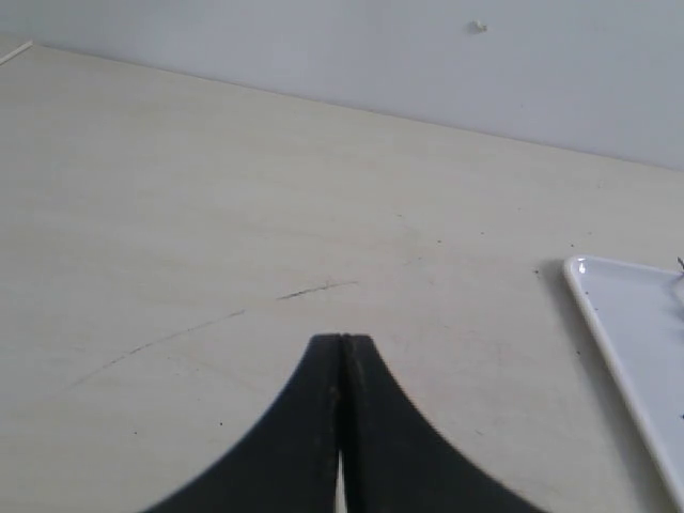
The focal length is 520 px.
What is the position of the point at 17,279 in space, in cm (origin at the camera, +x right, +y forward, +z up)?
(-20.4, 33.6, -3.0)

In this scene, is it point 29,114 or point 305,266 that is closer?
point 305,266

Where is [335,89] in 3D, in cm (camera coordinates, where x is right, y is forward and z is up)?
(-0.6, 65.1, 17.7)

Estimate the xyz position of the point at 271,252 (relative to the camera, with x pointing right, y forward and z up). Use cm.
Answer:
(-5.2, 40.4, -1.5)

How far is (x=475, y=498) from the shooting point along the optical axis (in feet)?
0.201

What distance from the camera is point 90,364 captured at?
0.970 feet

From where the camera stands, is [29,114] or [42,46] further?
[42,46]

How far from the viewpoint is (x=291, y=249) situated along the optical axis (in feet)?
1.353

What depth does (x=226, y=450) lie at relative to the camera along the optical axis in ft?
0.887

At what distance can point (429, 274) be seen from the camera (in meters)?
0.418

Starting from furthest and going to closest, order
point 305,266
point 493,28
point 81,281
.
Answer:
point 493,28 → point 305,266 → point 81,281

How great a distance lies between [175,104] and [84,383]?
370 mm

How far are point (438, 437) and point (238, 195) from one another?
1.314ft

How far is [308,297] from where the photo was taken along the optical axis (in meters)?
0.372

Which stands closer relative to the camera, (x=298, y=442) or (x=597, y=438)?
(x=298, y=442)

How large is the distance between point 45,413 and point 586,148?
2.173ft

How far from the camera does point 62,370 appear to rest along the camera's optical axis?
290mm

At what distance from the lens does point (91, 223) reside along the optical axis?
0.392 metres

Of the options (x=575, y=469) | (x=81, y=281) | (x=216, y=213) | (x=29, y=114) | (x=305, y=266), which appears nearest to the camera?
(x=575, y=469)

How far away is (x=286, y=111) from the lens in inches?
24.32

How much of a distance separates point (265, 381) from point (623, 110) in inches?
22.70

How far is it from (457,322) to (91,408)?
0.785 ft

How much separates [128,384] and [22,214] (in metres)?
0.177
